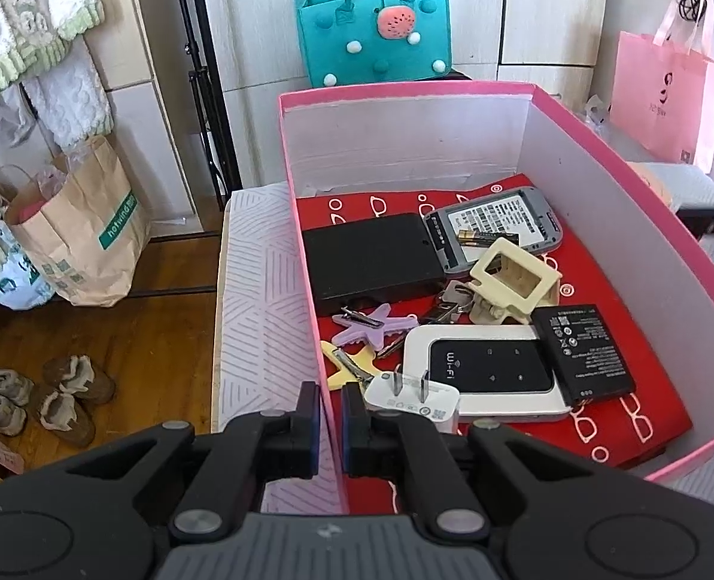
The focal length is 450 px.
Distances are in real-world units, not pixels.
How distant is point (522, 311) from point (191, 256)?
3.889 ft

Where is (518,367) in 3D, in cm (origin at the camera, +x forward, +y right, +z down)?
(23.9, 9.2, 4.4)

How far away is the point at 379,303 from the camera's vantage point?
0.964 ft

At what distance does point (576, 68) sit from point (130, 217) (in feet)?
4.35

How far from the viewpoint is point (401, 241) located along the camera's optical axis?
0.31 m

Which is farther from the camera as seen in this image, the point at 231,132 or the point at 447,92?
the point at 231,132

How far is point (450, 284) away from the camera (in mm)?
295

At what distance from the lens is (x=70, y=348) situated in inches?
42.41

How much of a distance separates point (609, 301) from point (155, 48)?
45.31 inches

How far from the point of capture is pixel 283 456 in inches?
3.65

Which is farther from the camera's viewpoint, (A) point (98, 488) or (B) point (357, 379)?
(B) point (357, 379)

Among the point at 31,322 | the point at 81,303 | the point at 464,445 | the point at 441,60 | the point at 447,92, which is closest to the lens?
the point at 464,445

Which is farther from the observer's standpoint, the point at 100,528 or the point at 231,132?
the point at 231,132

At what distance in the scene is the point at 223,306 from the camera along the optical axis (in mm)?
297

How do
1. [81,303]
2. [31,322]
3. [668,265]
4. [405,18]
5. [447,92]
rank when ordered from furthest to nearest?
[31,322]
[81,303]
[405,18]
[447,92]
[668,265]

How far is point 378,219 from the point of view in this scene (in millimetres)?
320

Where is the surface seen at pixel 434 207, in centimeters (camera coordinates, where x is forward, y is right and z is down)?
(35.0, 6.3, -6.5)

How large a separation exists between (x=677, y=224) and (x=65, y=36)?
1047 mm

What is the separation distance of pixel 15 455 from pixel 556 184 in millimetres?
1246

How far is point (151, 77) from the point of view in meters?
0.97

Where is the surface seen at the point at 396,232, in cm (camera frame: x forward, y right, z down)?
(31.2, 2.8, -4.0)

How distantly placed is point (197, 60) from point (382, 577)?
1178 mm

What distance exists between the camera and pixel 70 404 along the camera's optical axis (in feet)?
3.02
